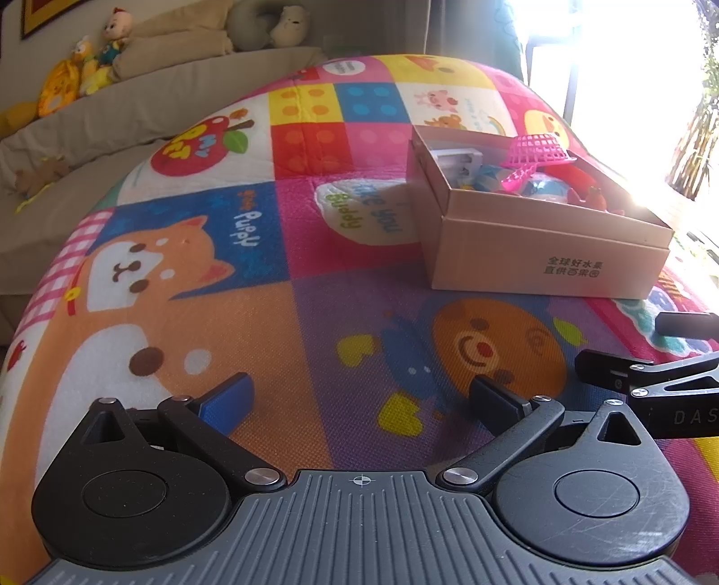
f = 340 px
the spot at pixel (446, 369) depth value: 166 mm
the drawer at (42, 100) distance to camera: no drawer in view
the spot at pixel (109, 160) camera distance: 834 mm
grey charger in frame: nope
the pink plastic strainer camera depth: 265 mm
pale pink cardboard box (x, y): (539, 256)
